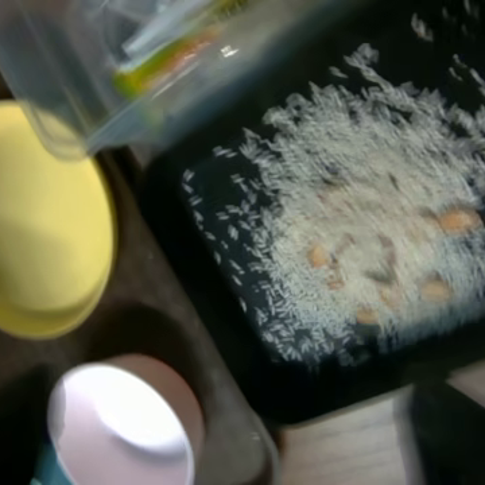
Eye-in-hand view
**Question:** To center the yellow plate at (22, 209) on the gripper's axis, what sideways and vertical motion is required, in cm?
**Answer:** You'd move 16.8cm left and 5.5cm down.

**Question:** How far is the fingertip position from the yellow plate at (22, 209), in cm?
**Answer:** My estimate: 31.8cm.

